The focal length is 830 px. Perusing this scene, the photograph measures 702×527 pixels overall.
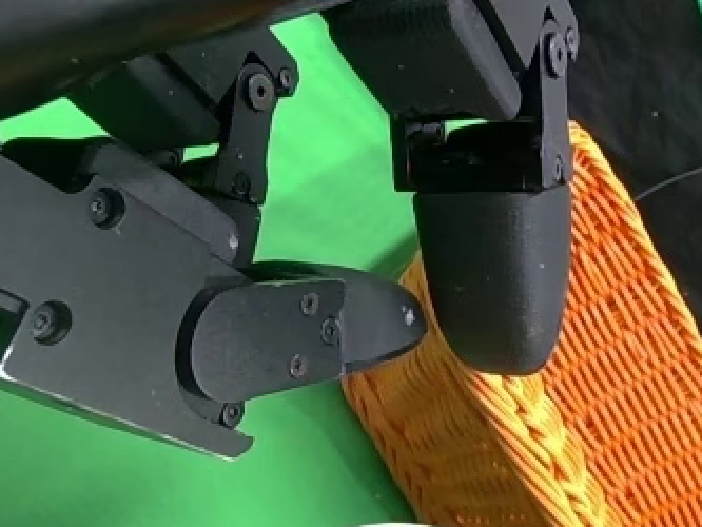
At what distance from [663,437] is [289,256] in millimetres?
238

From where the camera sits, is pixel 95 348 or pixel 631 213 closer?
pixel 95 348

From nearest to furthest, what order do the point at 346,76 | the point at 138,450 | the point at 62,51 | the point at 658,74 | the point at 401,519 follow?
1. the point at 62,51
2. the point at 138,450
3. the point at 401,519
4. the point at 346,76
5. the point at 658,74

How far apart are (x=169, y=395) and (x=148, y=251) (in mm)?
17

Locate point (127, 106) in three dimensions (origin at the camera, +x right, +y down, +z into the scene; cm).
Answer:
(-3.0, -2.2, 11.7)

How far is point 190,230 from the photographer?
10.2 cm

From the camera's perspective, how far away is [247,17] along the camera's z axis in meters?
0.069

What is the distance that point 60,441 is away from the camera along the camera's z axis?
0.246 meters

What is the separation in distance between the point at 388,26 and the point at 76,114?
0.628 ft

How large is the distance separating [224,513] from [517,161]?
0.616 ft

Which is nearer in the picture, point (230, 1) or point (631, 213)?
point (230, 1)

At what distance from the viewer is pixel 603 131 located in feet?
2.893

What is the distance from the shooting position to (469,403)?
275mm

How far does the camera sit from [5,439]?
0.773ft

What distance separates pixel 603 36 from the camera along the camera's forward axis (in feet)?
2.768

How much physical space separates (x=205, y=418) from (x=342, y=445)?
0.751ft

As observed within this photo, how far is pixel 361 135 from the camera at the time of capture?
0.399m

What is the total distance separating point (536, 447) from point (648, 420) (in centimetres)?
20.5

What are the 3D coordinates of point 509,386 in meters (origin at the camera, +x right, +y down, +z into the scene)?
(0.051, 0.040, 0.269)

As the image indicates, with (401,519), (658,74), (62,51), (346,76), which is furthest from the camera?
(658,74)

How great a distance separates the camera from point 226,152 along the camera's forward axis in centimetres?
12.0

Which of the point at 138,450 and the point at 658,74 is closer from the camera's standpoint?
the point at 138,450

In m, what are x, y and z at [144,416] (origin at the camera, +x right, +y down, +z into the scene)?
(-0.022, 0.016, 0.094)
